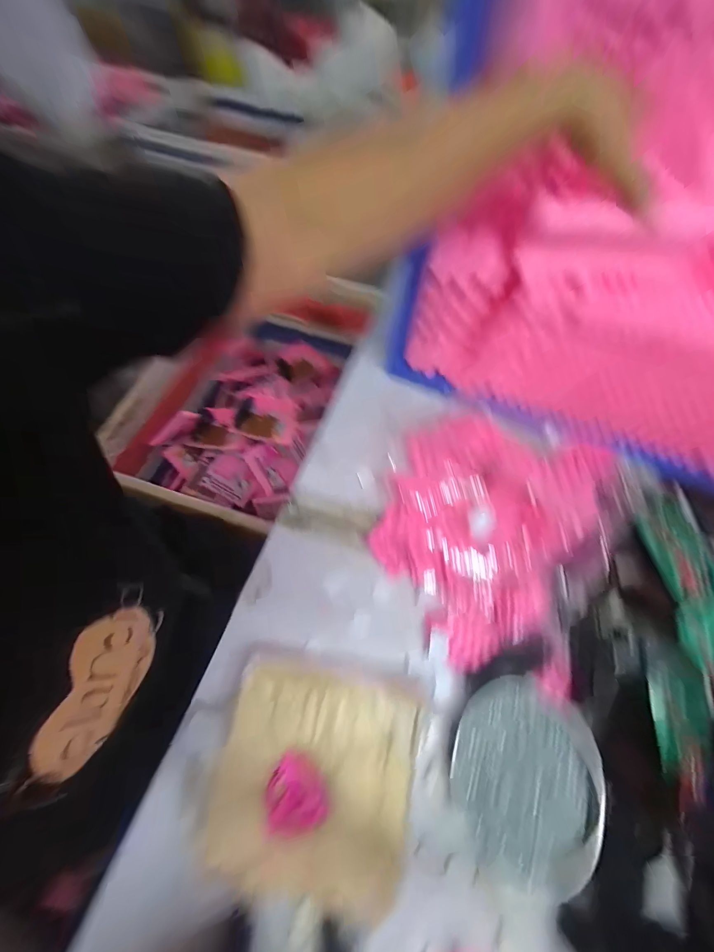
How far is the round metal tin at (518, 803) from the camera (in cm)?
30.7
